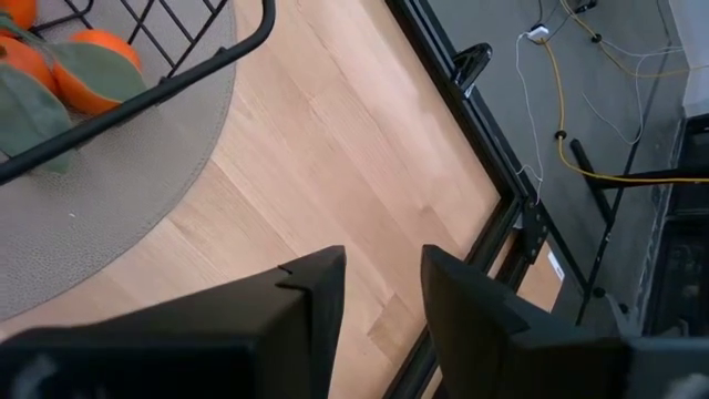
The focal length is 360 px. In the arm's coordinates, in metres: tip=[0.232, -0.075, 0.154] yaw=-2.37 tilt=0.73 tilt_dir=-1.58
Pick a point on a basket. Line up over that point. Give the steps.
Basket: at (175, 82)
Spot straight below the gripper: (232, 255)
Gap right in the picture ~ -0.057 m
Gap up in the picture ~ 0.064 m
Picture right, in the arm's axes = (cos(yaw), sin(yaw)) = (cos(-2.37), sin(-2.37)) = (-0.717, -0.697)
Picture up, in the arm's axes = (-sin(yaw), cos(yaw)) = (0.697, -0.717)
Move = gap right * picture right + gap up * picture up = -0.057 * (-0.717, -0.697) + 0.064 * (0.697, -0.717) = (0.085, -0.006) m
New position = tip + move = (0.232, -0.075) + (0.085, -0.006) = (0.317, -0.081) m
Distance to move = sqrt(0.085**2 + (-0.006)**2) = 0.085 m
Already lined up (within 0.02 m)? 0.085 >= 0.02, so no
